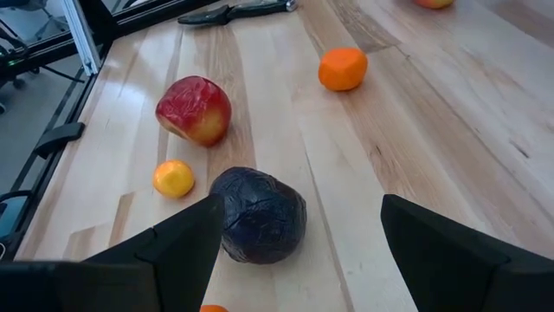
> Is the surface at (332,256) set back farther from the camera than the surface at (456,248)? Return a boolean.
true
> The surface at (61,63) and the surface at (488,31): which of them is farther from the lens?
Probably the surface at (61,63).
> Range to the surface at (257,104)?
I'd say 11.4 in.
